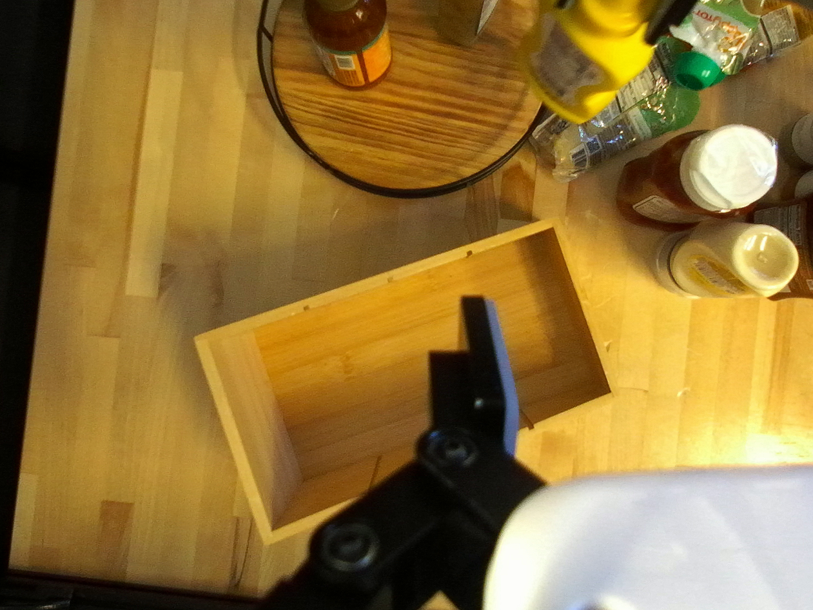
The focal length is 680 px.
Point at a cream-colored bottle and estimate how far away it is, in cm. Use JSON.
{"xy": [727, 260], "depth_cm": 44.0}
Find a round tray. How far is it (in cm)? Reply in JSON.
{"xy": [413, 137], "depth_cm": 55.1}
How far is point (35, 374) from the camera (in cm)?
58.0
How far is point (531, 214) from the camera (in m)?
0.572
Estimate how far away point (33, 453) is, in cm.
57.8
